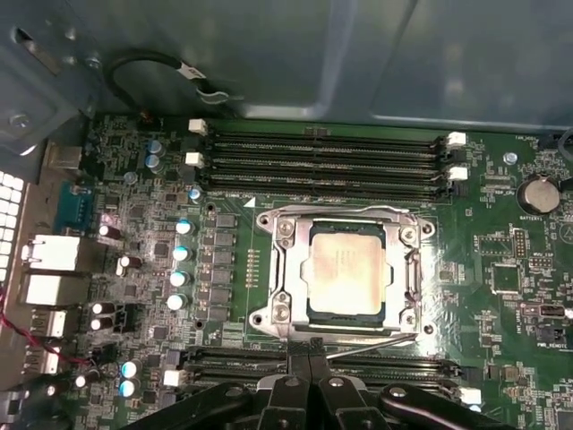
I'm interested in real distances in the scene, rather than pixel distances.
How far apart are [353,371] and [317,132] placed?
0.451 ft

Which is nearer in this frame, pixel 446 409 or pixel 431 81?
pixel 446 409

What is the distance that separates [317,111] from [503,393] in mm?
187

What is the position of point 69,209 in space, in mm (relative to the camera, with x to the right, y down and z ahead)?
(-121, -5, 199)

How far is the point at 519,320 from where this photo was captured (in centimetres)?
19.6

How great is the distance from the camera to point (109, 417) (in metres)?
0.19

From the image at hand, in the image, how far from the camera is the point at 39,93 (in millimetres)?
146

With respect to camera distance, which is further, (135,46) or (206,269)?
(206,269)

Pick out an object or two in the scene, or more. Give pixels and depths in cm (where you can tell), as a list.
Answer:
- dull silver-grey square cpu (348, 270): 19.3 cm
- thin steel lever wire (368, 348)
- thin dark-silver metal cpu cover (285, 270): 19.6 cm

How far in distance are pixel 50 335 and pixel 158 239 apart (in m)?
0.07

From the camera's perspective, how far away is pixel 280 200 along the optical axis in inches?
8.21

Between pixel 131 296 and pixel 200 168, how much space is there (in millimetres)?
82

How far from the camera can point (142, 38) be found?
0.508ft

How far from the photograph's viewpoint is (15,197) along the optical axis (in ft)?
0.55

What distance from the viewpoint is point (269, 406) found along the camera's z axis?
3.64 inches

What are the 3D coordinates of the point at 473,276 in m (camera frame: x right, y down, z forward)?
(0.107, 0.033, 0.200)

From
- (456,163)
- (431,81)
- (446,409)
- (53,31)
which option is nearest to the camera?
(446,409)

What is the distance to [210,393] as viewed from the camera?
9.9cm
